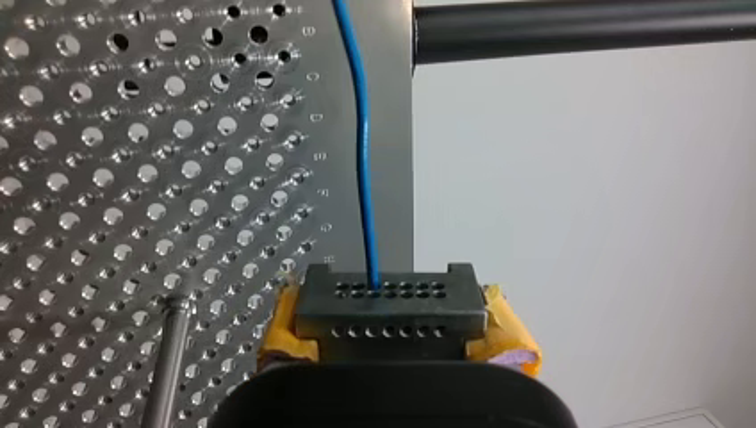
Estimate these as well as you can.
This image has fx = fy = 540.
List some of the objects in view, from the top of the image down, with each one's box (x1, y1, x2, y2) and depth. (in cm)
1. black metal bar: [415, 0, 756, 64], 29.4 cm
2. perforated metal panel: [0, 0, 412, 428], 25.5 cm
3. metal rod: [141, 298, 193, 428], 22.3 cm

